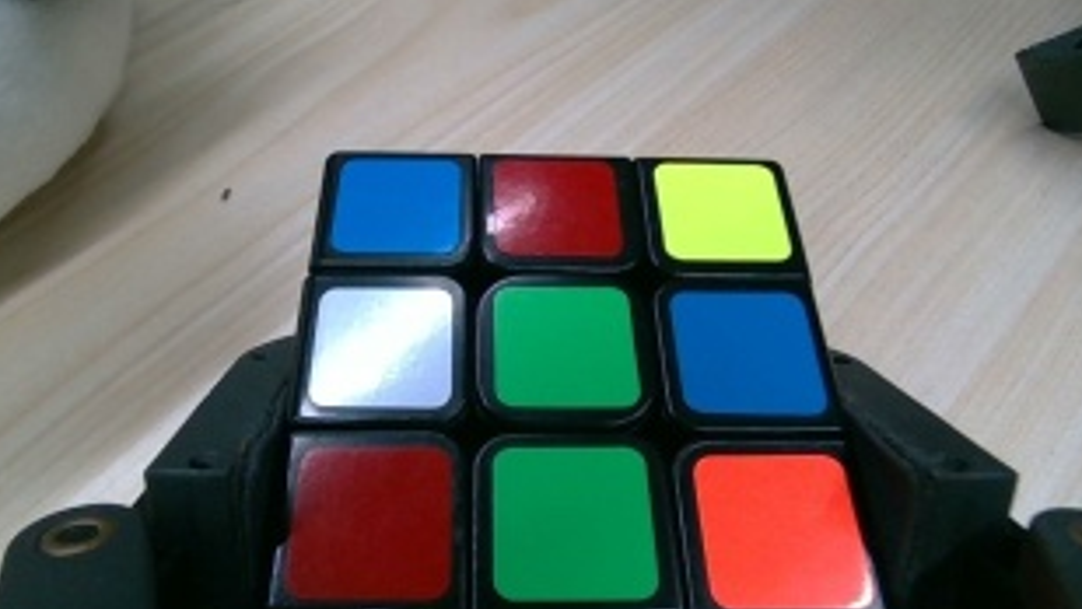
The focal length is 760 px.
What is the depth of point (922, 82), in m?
0.183
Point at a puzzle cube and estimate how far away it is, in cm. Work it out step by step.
Pixel: (569, 393)
Opposite edges: (292, 430), (842, 430)
Apparent size = 842 - 292 = 550 px
Real size ≈ 4.9 cm
Depth = focal length · real size / apparent size = 760 · 4.9 / 550 = 6.8 cm
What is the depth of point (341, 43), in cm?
19.0
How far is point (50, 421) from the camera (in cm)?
13.7
